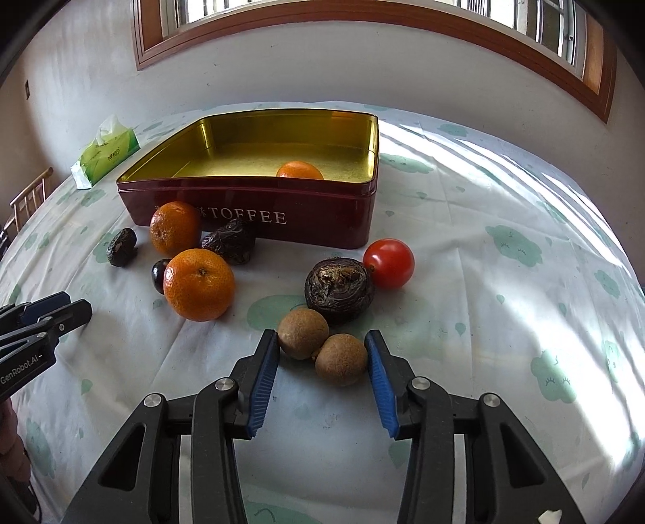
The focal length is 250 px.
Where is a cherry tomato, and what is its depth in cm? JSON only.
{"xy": [389, 262], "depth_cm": 13.2}
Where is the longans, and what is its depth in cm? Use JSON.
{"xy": [322, 346], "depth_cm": 11.1}
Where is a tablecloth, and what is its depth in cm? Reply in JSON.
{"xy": [483, 282], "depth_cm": 15.1}
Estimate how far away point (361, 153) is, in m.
0.269
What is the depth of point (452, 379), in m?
0.110
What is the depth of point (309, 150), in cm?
27.5
